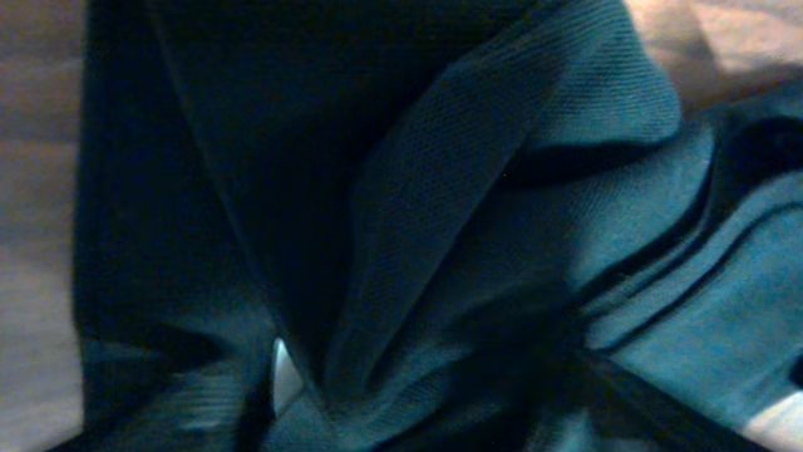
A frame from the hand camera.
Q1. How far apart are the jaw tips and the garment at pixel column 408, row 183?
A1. Distance is 45mm.

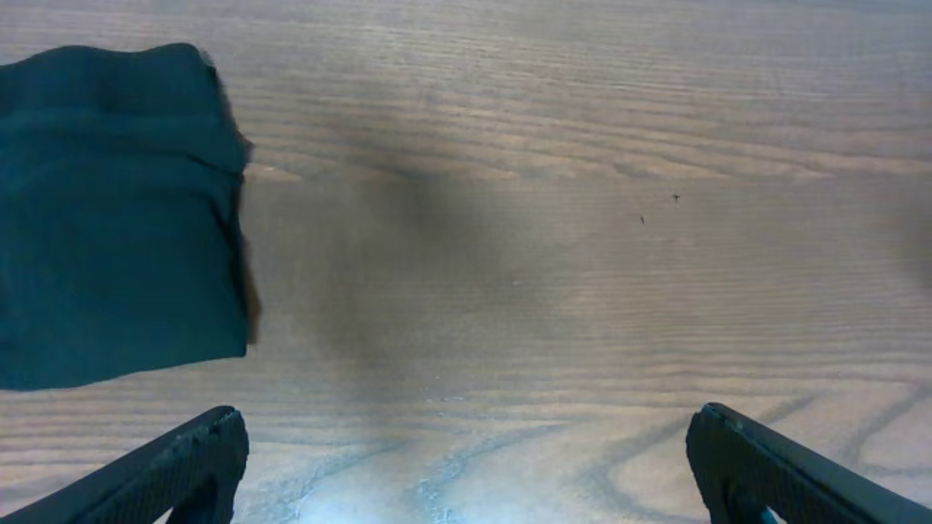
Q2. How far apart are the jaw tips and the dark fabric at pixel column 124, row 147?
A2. Distance is 298mm.

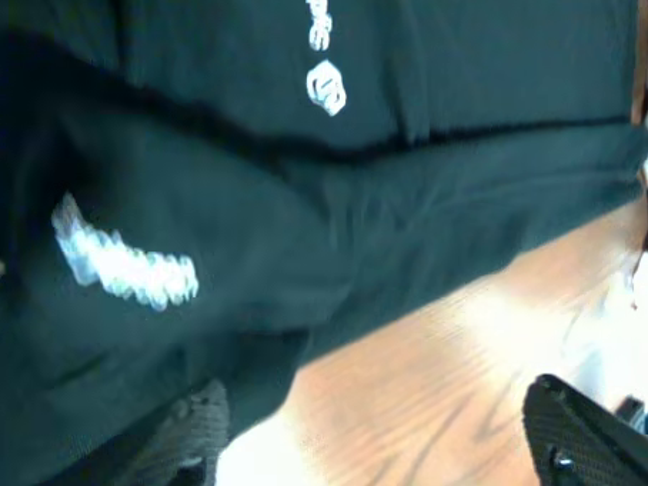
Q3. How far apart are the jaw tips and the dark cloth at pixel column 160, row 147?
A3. Distance is 103mm.

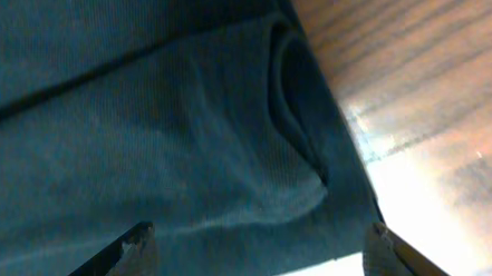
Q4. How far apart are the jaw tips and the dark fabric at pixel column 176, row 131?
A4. Distance is 51mm.

